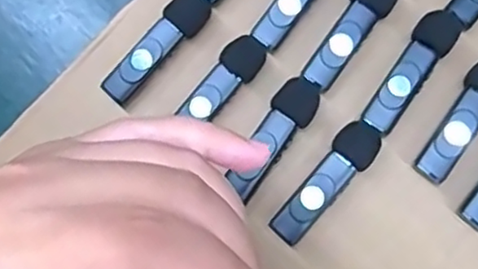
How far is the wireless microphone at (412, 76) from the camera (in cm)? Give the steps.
Opposite edges: (451, 13), (368, 125)
Actual size across the line of sight ~ 6.5 cm
Size in pixels = sqrt((451 - 368)**2 + (125 - 13)**2) = 139 px
Focal length ~ 640 px
Depth = focal length * actual size / size in pixels = 640 * 6.5 / 139 = 29.9 cm
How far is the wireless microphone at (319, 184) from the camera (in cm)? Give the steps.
Opposite edges: (372, 126), (281, 240)
Actual size across the line of sight ~ 6.6 cm
Size in pixels = sqrt((372 - 281)**2 + (240 - 126)**2) = 146 px
Depth = focal length * actual size / size in pixels = 640 * 6.6 / 146 = 28.9 cm
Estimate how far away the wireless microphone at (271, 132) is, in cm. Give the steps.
Opposite edges: (314, 84), (233, 186)
Actual size across the line of sight ~ 6.0 cm
Size in pixels = sqrt((314 - 233)**2 + (186 - 84)**2) = 130 px
Depth = focal length * actual size / size in pixels = 640 * 6.0 / 130 = 29.5 cm
